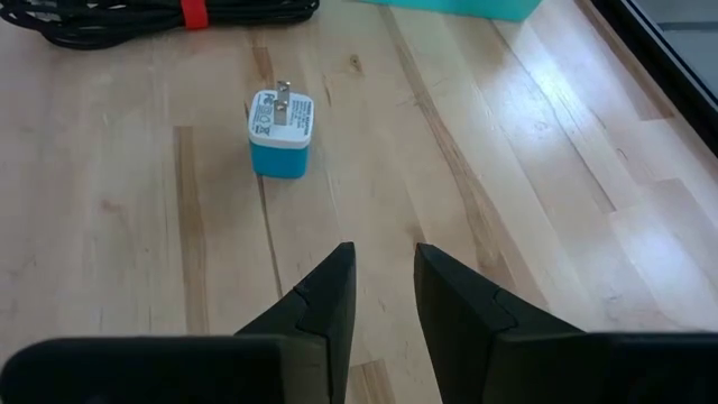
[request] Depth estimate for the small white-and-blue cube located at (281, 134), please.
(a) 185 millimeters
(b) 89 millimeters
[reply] a
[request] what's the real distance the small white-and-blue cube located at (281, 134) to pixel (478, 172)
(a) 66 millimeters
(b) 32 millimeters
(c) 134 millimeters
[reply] c
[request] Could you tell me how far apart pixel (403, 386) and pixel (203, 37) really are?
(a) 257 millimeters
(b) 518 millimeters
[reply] a
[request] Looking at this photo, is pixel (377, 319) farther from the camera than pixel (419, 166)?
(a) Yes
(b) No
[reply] b
